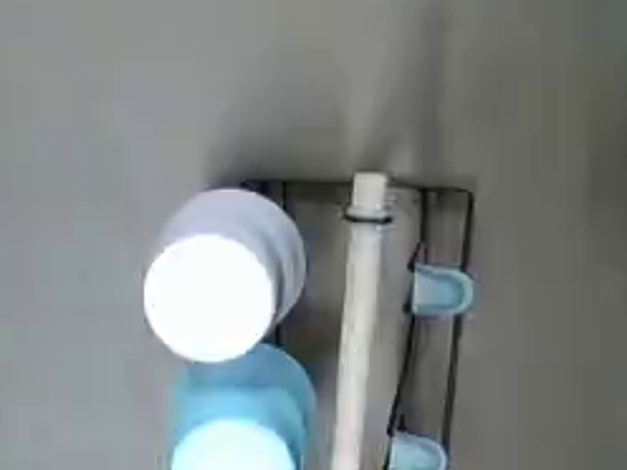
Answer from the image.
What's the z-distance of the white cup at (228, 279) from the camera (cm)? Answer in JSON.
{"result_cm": 41}
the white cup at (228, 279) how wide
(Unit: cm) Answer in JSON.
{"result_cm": 6}
